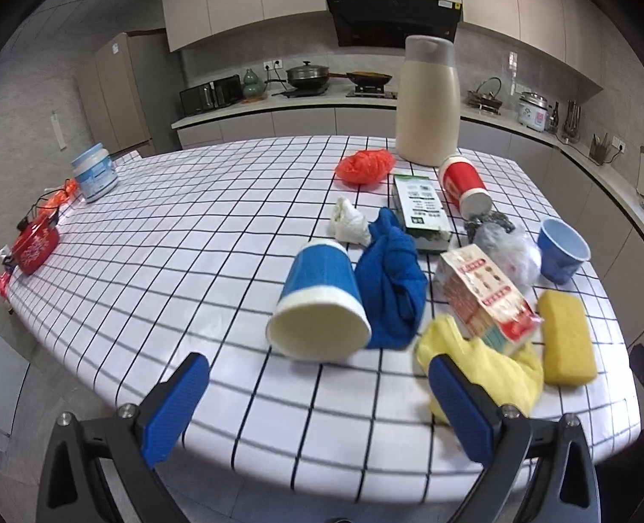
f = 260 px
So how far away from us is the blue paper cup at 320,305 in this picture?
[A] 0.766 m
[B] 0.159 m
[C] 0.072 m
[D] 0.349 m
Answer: B
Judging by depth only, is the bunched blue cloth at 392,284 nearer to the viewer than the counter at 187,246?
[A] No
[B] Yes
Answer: B
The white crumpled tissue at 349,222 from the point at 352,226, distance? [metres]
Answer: 0.005 m
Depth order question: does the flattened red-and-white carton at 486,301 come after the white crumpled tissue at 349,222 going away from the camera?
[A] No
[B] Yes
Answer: A
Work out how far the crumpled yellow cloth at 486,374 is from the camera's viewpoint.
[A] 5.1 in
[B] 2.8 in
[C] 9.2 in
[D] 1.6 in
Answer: A
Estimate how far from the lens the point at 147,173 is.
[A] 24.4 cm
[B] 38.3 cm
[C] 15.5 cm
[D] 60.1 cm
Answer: D
